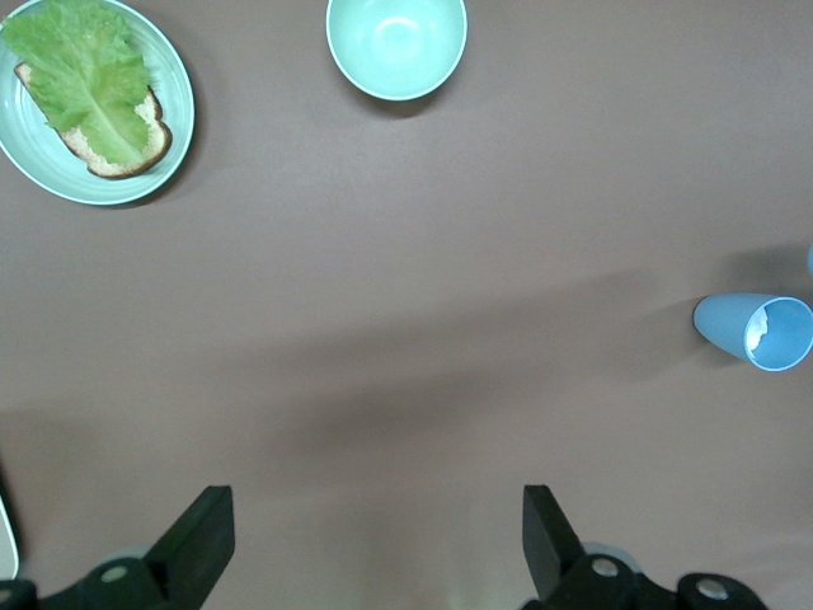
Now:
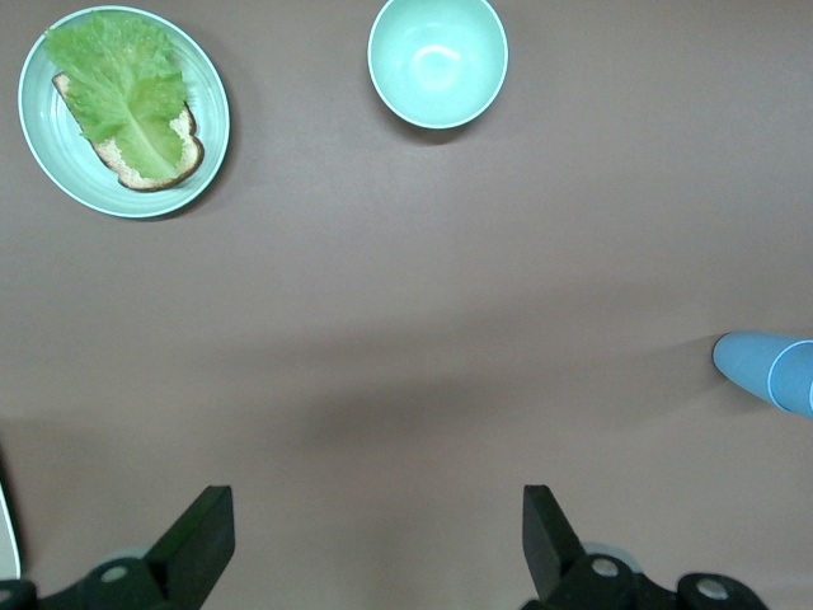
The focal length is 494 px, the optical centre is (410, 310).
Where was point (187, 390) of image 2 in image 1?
[170, 375]
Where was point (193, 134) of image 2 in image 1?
[159, 118]
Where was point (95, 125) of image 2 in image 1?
[60, 113]
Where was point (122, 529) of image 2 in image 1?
[115, 515]
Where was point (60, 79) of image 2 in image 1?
[22, 69]
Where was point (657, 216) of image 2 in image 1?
[631, 180]
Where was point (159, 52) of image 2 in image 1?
[118, 37]
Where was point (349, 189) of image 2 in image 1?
[319, 167]
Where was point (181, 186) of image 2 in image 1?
[151, 171]
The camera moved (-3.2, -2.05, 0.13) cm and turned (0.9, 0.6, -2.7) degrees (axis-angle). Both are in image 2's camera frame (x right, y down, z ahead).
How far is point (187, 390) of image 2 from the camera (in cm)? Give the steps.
Same point in image 1: (170, 375)
Lens distortion: small
With the camera's turn undone = (170, 375) rotated by (-0.9, -0.6, 2.7) degrees = (160, 372)
Parallax in x = 160 - 187 = -27 px
Pixels from centre = 160 - 410 = -250 px
Depth = (focal length × move right - pixels from centre × move ahead) / parallax = (494 × (-3.2) - (-250) × 0.13) / (-27) = (-1580.8 - (-32.5)) / (-27) = -1548.3 / (-27) = 57.3 cm
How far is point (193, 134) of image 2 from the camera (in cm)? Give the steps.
Same point in image 1: (159, 118)
Lens distortion: small
With the camera's turn undone = (159, 118) rotated by (-0.9, -0.6, 2.7) degrees = (163, 114)
Parallax in x = 163 - 193 = -30 px
Pixels from centre = 163 - 410 = -247 px
Depth = (focal length × move right - pixels from centre × move ahead) / parallax = (494 × (-3.2) - (-247) × 0.13) / (-30) = (-1580.8 - (-32.11)) / (-30) = -1548.69 / (-30) = 51.6 cm
